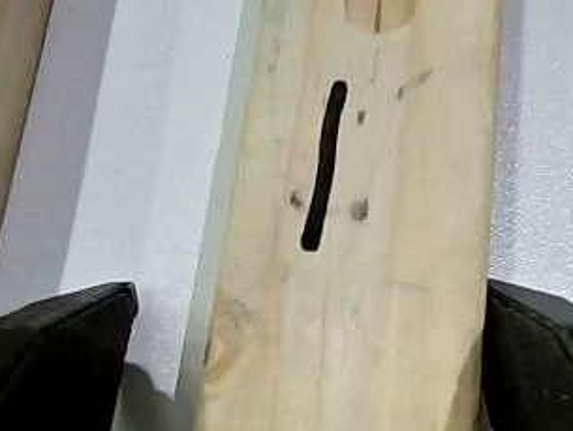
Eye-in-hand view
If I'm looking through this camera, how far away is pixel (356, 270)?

about 0.085 meters

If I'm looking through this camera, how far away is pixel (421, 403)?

about 0.079 meters

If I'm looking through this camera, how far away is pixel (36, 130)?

about 0.116 meters

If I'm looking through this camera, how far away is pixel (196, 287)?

about 0.106 meters

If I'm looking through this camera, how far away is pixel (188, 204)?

about 0.111 meters

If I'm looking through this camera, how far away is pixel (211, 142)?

about 0.115 meters

